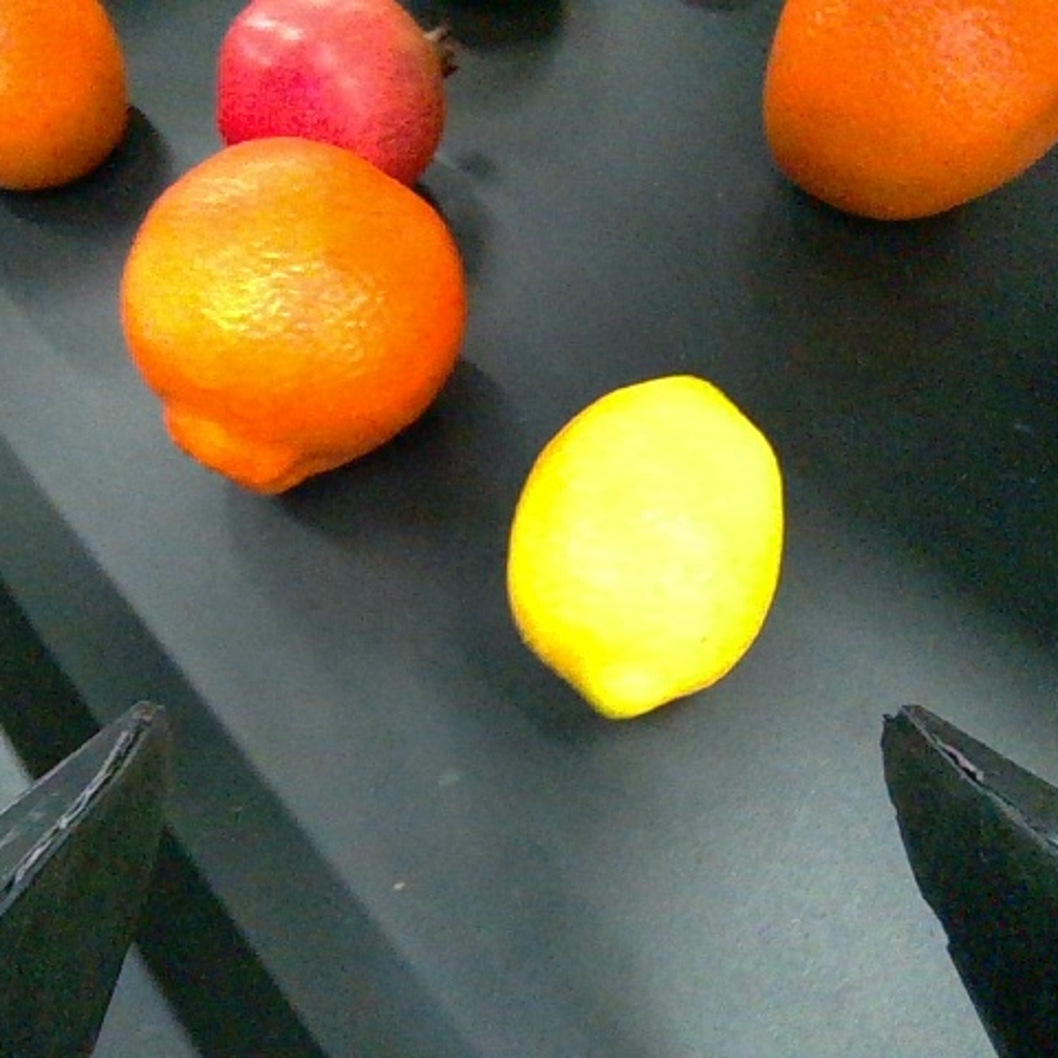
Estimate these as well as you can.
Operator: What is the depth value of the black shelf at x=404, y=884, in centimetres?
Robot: The distance from the camera to the black shelf at x=404, y=884 is 22.3 cm.
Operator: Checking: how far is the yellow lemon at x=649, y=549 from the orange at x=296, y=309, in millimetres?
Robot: The segment joining the yellow lemon at x=649, y=549 and the orange at x=296, y=309 has a length of 103 mm.
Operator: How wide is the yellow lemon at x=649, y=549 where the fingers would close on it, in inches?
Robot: To fit around the yellow lemon at x=649, y=549, the fingers should spread 3.0 in.
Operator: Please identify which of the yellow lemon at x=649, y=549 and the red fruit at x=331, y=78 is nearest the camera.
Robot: Comparing the yellow lemon at x=649, y=549 and the red fruit at x=331, y=78, the smaller distance from the camera belongs to the yellow lemon.
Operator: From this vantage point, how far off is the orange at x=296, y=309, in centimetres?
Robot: Relative to the camera, the orange at x=296, y=309 sits at a depth of 21.6 cm.
